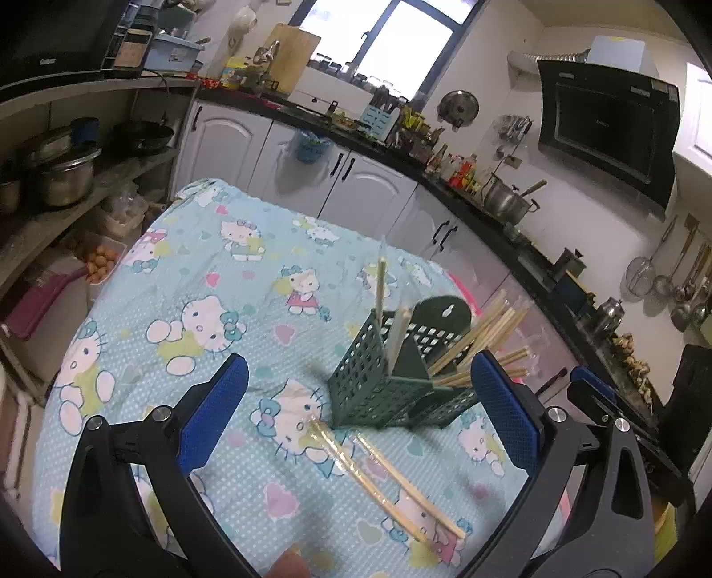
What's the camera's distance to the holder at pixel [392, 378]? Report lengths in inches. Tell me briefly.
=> The holder at pixel [392, 378] sits 9.0 in from the camera.
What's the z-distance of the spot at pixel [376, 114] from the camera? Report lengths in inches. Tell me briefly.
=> Along the camera's viewing axis, the spot at pixel [376, 114] is 62.4 in out.
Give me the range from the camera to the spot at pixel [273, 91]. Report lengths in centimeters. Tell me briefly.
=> The estimated depth of the spot at pixel [273, 91] from the camera is 135.8 cm.
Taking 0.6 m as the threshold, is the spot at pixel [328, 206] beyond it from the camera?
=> Yes.
